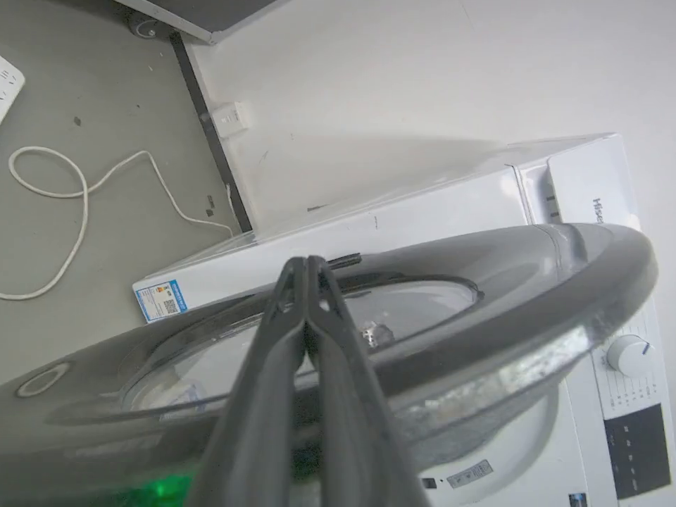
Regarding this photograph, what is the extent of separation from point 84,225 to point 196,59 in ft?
2.502

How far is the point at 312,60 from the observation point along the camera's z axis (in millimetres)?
1024

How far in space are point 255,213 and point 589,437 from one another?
1.019m

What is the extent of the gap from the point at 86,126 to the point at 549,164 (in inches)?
34.93

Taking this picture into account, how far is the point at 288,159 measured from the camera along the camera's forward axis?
3.661 feet

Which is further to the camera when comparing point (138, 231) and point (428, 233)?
point (138, 231)

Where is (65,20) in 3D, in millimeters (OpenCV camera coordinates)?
(-640, -553, 722)

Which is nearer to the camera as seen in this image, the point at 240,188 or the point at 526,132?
the point at 526,132

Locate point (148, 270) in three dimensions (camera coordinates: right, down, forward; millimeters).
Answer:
(-436, 39, 761)

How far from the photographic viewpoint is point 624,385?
53.3cm

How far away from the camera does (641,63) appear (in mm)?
851

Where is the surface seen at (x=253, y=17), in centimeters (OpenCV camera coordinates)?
(-25.6, -72.5, 100.8)

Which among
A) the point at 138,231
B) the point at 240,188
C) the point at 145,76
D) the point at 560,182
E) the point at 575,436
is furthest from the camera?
the point at 240,188

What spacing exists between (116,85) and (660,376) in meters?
1.243

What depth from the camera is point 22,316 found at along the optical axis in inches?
19.79

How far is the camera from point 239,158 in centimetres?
115.2

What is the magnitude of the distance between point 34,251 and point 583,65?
1284mm

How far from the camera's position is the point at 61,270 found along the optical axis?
0.576 metres

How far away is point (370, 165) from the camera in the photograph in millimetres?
1061

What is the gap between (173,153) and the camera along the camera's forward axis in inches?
37.74

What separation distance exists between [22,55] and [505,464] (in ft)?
3.877

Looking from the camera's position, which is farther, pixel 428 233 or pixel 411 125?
pixel 411 125

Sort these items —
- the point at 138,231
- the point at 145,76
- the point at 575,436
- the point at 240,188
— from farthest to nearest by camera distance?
the point at 240,188 → the point at 145,76 → the point at 138,231 → the point at 575,436
